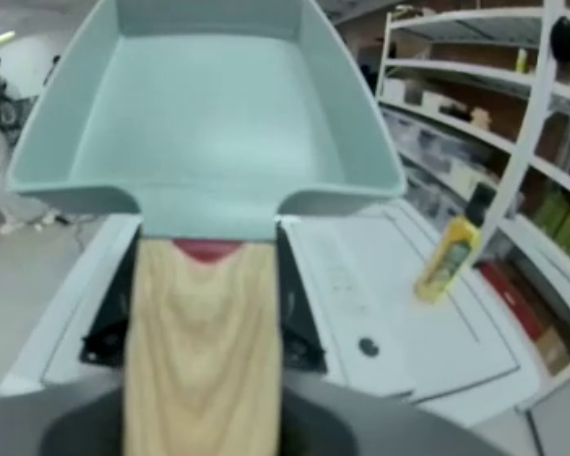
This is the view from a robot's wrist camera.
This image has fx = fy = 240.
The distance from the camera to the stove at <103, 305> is 18.0 cm.
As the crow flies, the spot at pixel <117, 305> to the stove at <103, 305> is 1.6 cm.
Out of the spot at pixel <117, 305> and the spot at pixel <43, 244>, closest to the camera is the spot at pixel <117, 305>.
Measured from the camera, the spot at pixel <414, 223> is 65.8 cm away.
